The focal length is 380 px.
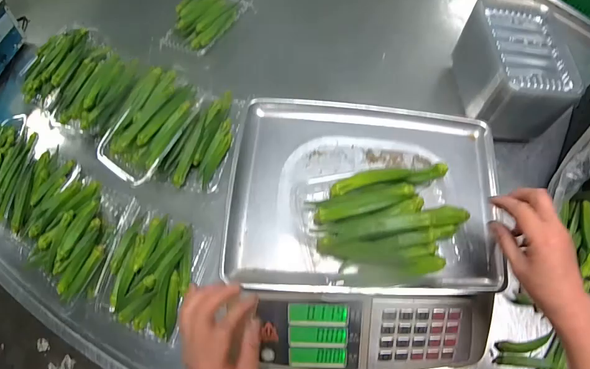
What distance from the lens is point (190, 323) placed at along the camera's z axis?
32.2cm

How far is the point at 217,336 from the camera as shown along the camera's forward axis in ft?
1.002

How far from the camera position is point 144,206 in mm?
575

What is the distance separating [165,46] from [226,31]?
4.91 inches

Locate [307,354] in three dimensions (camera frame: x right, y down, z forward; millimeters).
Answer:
(8, 209, 447)

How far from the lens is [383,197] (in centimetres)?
42.4

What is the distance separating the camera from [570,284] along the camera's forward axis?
0.268 m

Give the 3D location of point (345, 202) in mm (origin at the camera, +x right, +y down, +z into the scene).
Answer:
(56, 21, 426)

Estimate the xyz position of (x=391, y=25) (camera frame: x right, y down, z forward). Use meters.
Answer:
(0.176, -0.328, 0.718)

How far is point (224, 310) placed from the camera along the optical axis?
32.3cm

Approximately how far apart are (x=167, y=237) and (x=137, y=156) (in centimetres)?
12.8

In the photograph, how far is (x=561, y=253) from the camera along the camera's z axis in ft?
0.904

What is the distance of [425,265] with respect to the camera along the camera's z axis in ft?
1.309

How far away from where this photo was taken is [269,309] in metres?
0.434

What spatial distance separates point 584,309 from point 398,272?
0.203m
